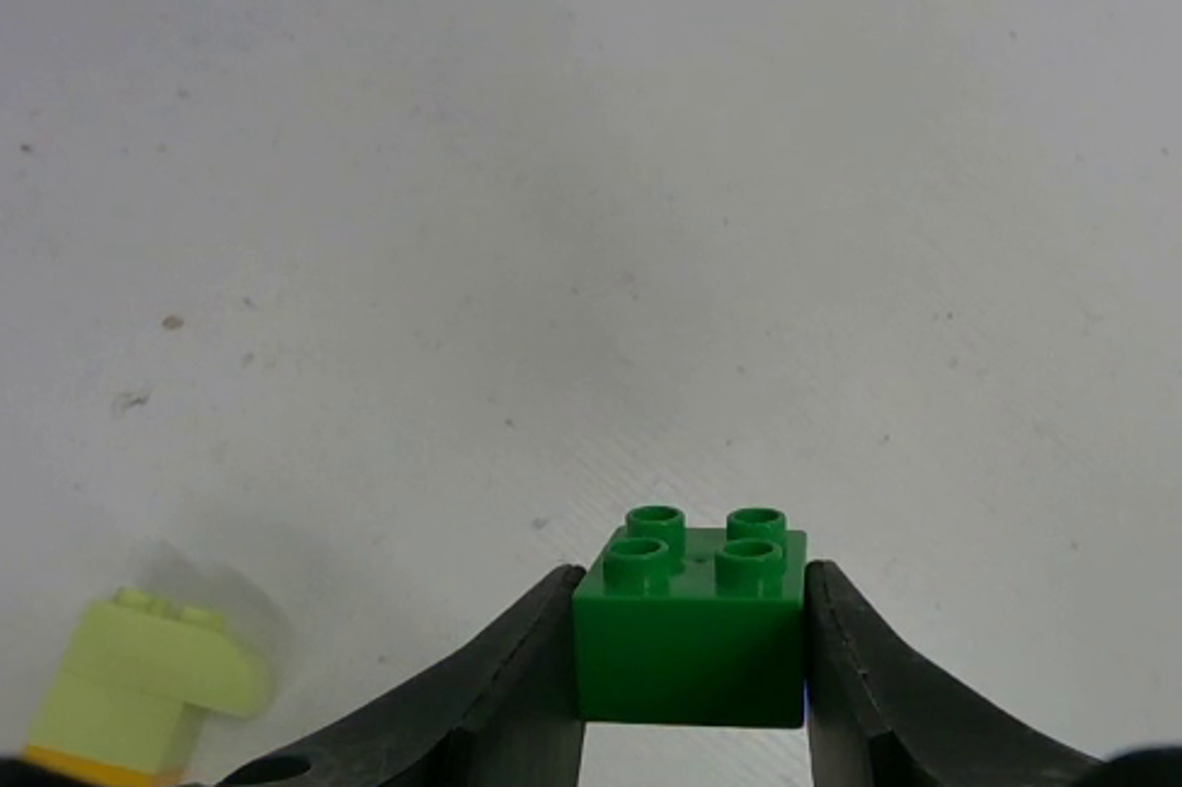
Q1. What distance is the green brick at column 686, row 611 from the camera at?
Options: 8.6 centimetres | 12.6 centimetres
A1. 12.6 centimetres

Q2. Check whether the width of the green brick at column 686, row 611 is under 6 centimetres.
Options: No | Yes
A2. Yes

